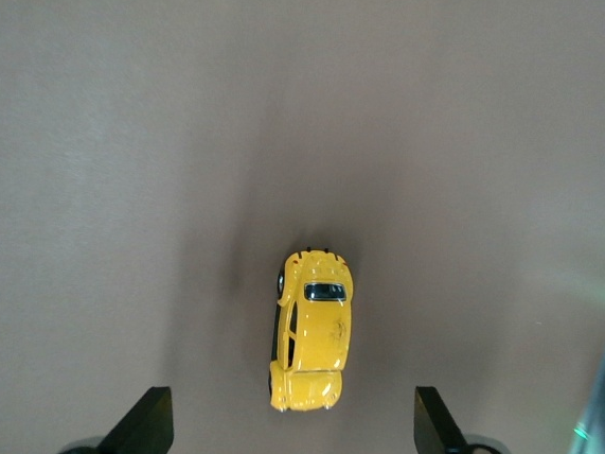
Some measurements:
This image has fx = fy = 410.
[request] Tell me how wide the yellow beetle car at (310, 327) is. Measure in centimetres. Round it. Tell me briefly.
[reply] The yellow beetle car at (310, 327) is approximately 5cm in width.
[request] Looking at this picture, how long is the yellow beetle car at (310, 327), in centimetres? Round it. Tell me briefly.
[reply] The actual length of the yellow beetle car at (310, 327) is close to 10cm.
